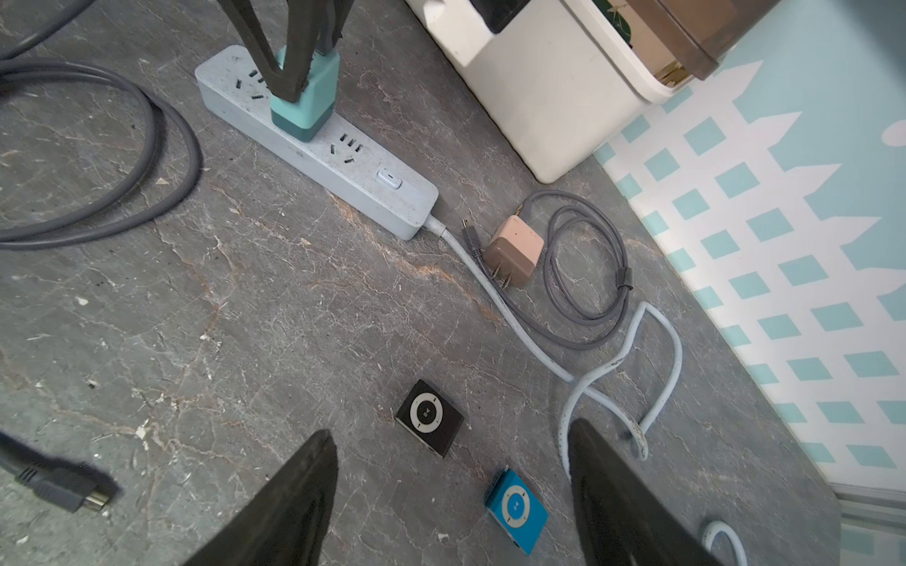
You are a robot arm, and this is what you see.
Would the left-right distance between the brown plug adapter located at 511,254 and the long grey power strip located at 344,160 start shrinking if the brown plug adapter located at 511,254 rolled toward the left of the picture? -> yes
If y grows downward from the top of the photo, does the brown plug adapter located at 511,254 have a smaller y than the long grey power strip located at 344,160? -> no
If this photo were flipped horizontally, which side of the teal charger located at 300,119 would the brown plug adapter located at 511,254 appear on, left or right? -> left
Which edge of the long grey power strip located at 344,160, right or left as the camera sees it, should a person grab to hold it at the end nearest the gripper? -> right
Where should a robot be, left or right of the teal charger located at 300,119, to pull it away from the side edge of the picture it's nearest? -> right
